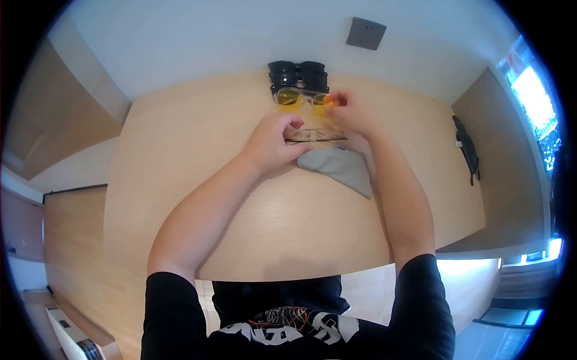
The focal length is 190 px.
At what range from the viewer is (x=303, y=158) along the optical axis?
13.19 inches

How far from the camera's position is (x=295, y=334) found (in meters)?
0.224

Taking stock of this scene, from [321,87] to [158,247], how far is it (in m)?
0.465

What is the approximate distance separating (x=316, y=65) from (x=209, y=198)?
1.379ft

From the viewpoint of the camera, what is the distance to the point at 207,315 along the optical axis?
0.907 meters

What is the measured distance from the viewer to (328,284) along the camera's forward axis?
1.654 ft

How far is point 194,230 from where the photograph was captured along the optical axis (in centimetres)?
24.7

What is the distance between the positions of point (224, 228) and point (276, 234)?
9.1cm

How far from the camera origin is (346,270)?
0.308 metres

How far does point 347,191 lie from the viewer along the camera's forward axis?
1.118 feet

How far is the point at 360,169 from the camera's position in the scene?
0.340m

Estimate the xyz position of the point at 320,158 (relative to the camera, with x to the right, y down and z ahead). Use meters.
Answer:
(0.070, -0.062, 0.337)

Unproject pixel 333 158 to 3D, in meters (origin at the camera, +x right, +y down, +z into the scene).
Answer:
(0.095, -0.063, 0.337)

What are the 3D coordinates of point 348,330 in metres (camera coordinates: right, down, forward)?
(0.094, 0.199, 0.197)

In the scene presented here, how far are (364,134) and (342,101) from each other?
0.330 ft

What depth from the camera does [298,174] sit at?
34.5 cm
